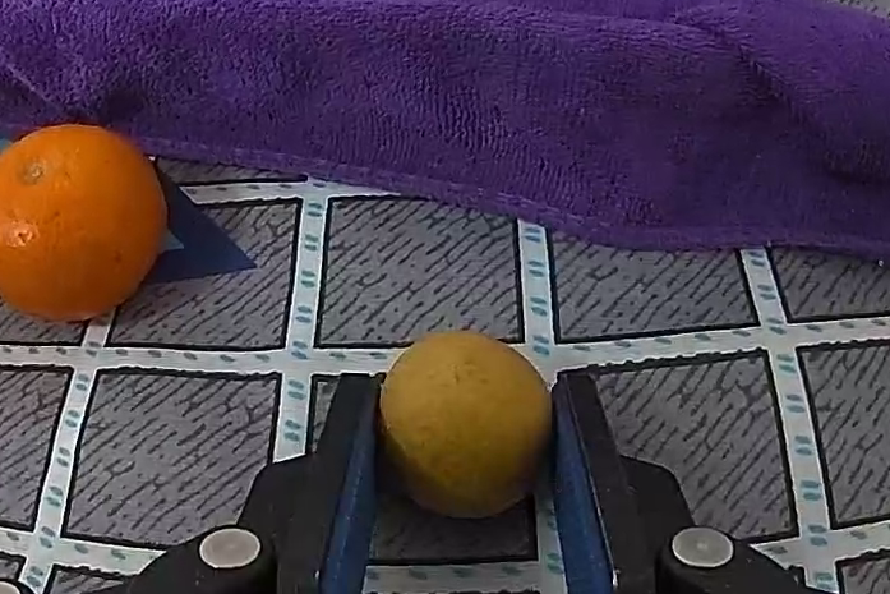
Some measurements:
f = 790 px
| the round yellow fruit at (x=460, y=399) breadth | 23 mm. |
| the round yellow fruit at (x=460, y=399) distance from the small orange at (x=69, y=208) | 78 mm. |
